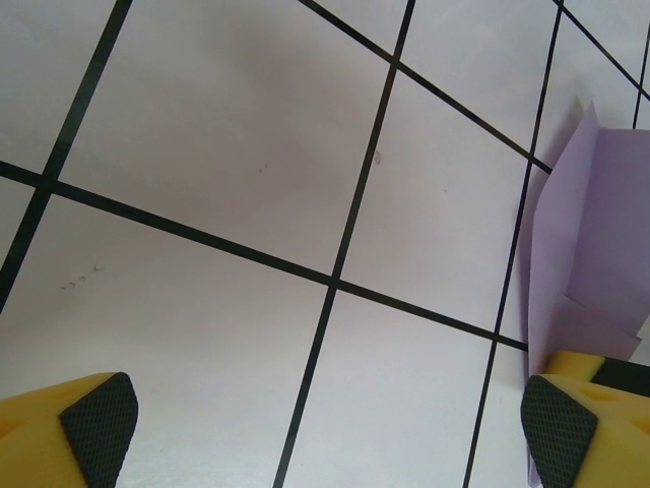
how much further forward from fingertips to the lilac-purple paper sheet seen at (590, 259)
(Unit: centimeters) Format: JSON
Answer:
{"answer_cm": 14.6}
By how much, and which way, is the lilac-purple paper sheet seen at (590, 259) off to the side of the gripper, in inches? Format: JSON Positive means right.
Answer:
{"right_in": 6.3}
